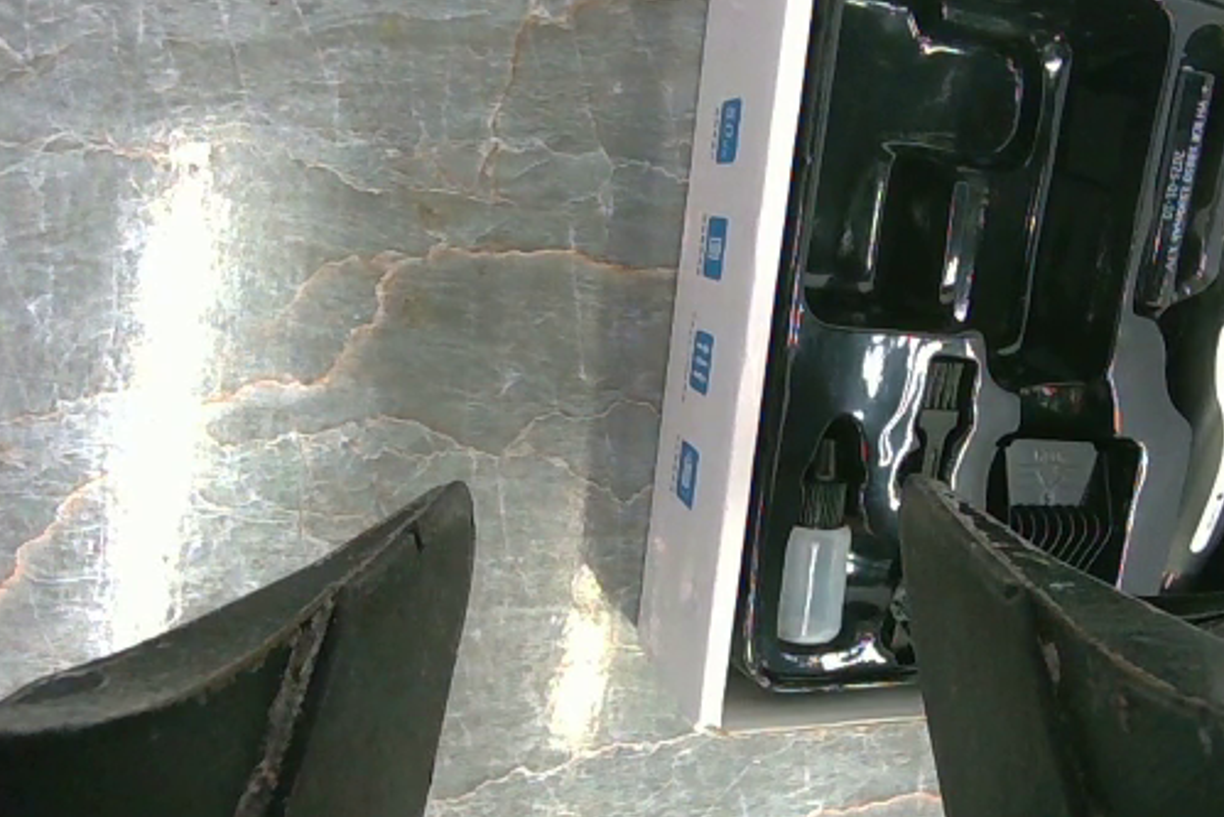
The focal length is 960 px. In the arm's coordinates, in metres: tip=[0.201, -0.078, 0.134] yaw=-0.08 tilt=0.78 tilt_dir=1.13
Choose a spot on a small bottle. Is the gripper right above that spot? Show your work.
Small bottle: pixel (820, 540)
Where the gripper would land: (538, 385)
Error right in the image ≈ 0.062 m
Error up in the image ≈ -0.036 m
Image right, in the arm's axes = (cos(yaw), sin(yaw)) = (cos(-0.08), sin(-0.08)) = (0.997, -0.080)
Image up, in the arm's axes = (-sin(yaw), cos(yaw)) = (0.080, 0.997)
Move = error right × image right + error up × image up = 0.062 × (0.997, -0.080) + (-0.036) × (0.080, 0.997) = (0.059, -0.041) m
Goal = tip + move = (0.201, -0.078) + (0.059, -0.041) = (0.260, -0.119) m
Length of the move = √(0.059² + (-0.041)²) = 0.072 m
Lined up (within 0.02 m)? 0.072 ≥ 0.02, so no
